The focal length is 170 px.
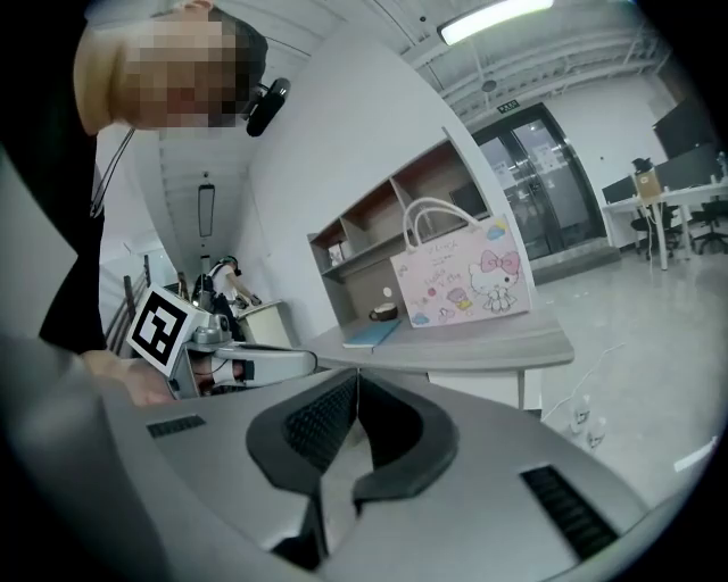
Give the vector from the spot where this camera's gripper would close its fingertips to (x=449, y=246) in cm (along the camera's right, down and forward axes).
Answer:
(23.3, -16.2, 30.9)

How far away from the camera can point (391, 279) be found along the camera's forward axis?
2.727ft

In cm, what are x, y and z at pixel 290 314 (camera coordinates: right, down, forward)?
(-76.3, 27.8, 169.0)

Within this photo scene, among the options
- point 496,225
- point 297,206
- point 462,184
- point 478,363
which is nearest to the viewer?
point 478,363

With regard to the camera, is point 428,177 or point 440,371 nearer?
point 440,371

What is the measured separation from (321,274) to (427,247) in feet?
2.201

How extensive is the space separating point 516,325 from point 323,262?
0.942m

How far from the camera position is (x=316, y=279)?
48.54 inches

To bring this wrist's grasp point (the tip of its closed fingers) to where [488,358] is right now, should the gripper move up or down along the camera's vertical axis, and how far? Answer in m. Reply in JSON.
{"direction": "down", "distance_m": 0.079}

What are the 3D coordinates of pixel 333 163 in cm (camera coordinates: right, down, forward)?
(-17.4, -72.3, 85.7)

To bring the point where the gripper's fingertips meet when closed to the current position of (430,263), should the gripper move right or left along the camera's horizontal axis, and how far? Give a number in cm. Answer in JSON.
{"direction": "right", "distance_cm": 19.3}

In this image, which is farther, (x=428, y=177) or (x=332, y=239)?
(x=332, y=239)

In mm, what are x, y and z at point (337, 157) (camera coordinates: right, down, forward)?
(-152, -742, 831)

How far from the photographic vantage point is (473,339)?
342 millimetres

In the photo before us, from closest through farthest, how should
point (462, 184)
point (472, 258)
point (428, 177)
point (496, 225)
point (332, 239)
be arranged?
point (496, 225), point (472, 258), point (462, 184), point (428, 177), point (332, 239)

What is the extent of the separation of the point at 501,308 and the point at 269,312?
154.6 centimetres

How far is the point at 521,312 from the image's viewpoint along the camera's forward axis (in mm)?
332

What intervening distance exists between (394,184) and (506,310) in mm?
543

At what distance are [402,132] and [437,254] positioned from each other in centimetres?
60.2

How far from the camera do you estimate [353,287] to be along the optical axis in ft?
3.307

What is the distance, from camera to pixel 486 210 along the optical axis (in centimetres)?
42.9

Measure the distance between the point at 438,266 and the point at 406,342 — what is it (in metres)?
0.231

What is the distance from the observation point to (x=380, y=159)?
0.685 m

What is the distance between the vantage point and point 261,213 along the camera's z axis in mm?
1630

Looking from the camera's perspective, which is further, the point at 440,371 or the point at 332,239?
the point at 332,239

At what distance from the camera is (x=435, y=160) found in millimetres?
515

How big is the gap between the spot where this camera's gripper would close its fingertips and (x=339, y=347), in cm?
56.2
